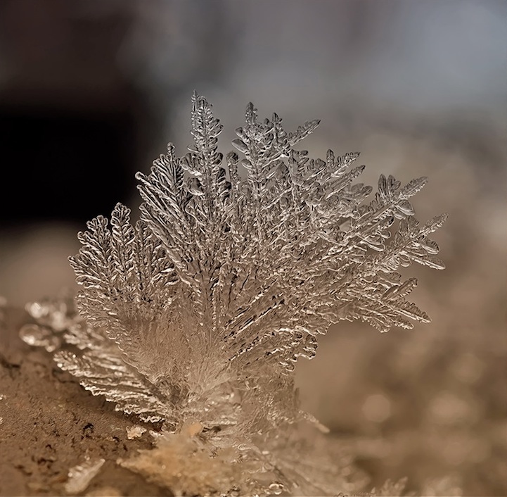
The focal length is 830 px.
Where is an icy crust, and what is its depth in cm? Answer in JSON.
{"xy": [232, 280], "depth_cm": 3.1}
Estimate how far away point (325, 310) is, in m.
0.031
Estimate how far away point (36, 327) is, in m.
0.042
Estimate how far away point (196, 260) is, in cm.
3.1
